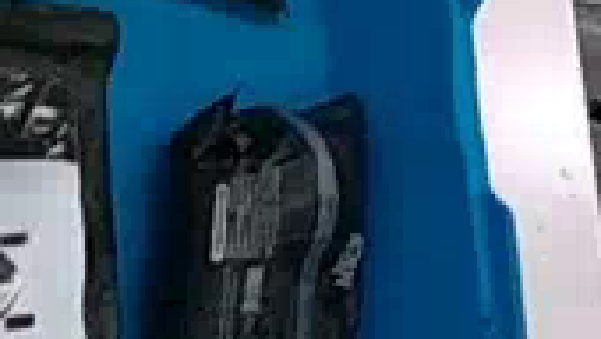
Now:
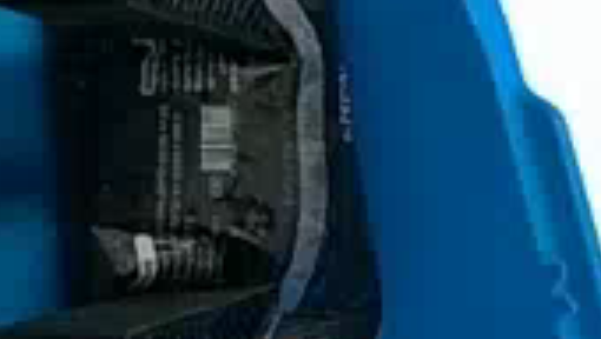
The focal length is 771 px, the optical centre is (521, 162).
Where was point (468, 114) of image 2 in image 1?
[447, 202]
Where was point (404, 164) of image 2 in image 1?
[394, 227]
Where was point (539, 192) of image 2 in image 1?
[487, 265]
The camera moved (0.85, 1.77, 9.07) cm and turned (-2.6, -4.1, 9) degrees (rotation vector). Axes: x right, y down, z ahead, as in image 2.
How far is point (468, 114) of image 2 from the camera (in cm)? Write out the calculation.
In image 1: (447, 202)
Lens distortion: small
Without the rotation = (447, 202) rotated by (2.6, 4.1, -9) degrees = (507, 174)
Disparity in y = 174 - 114 = 60 px
Pixels from centre = 174 - 162 = 12 px
Depth = (focal length × move down - pixels from centre × move ahead) / disparity = (771 × 1.77 - 12 × 9.07) / 60 = (1364.67 - 108.84) / 60 = 1255.83 / 60 = 20.9 cm
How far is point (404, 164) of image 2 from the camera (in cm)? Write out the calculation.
In image 1: (394, 227)
Lens distortion: small
Without the rotation = (394, 227) rotated by (2.6, 4.1, -9) degrees = (459, 206)
Disparity in x = 459 - 404 = 55 px
Pixels from centre = 459 - 521 = -62 px
Depth = (focal length × move right - pixels from centre × move ahead) / disparity = (771 × 0.85 - (-62) × 9.07) / 55 = (655.35 - (-562.34)) / 55 = 1217.69 / 55 = 22.1 cm
